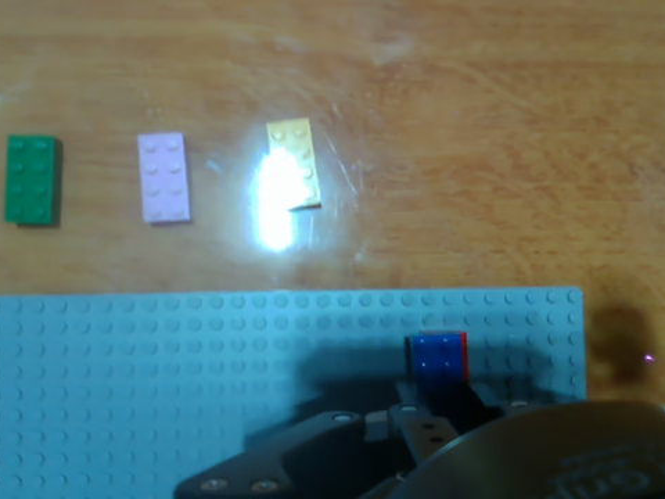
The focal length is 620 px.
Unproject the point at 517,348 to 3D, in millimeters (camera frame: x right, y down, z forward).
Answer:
(70, 37, 236)

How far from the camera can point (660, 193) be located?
0.811ft

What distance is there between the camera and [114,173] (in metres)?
0.24

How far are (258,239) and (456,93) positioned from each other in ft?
0.31

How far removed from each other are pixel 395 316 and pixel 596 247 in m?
0.08

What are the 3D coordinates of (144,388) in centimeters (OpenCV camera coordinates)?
(-6.8, 5.0, 22.8)

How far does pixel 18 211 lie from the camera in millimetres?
223

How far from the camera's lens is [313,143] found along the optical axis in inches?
9.47

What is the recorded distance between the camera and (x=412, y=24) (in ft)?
0.80

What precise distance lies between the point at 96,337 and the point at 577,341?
17.8 cm

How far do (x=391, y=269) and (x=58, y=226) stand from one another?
12.5cm

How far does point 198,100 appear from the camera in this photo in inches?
9.41

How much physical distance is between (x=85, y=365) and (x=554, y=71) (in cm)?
21.0

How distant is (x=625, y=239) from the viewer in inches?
9.66

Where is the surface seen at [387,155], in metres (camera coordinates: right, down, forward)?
(0.021, -0.036, 0.242)

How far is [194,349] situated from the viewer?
9.02 inches

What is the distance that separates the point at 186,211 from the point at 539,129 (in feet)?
0.46

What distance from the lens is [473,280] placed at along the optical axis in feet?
0.79
